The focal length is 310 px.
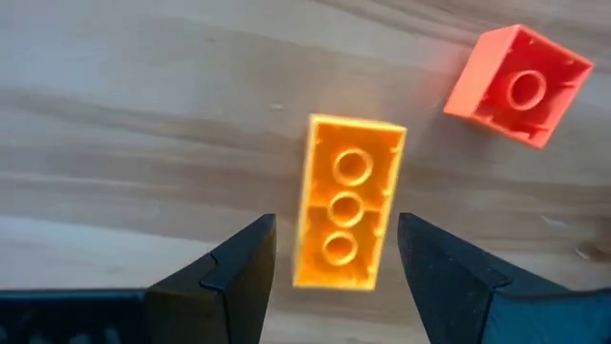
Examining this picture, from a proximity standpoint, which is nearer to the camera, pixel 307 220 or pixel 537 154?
pixel 307 220

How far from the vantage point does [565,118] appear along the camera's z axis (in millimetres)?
133

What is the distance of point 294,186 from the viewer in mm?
133

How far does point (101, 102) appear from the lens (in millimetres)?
118

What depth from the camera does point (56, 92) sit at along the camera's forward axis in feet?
0.38

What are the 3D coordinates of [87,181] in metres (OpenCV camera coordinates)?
(-0.092, 0.003, 0.126)

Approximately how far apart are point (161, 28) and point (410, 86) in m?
0.10

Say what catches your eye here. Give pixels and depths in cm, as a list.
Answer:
- oblong yellow-orange block (347,203): 11.6 cm
- red square block (517,86): 11.0 cm

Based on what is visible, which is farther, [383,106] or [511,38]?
[383,106]

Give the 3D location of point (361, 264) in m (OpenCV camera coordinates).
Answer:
(0.019, 0.036, 0.122)

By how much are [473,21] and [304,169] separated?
8.8cm

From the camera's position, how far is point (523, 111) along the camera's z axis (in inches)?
4.50

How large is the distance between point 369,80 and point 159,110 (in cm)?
8.3

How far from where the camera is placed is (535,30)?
122mm

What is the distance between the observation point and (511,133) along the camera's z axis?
108 mm

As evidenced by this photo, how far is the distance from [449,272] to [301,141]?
75mm

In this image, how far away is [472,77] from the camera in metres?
0.11
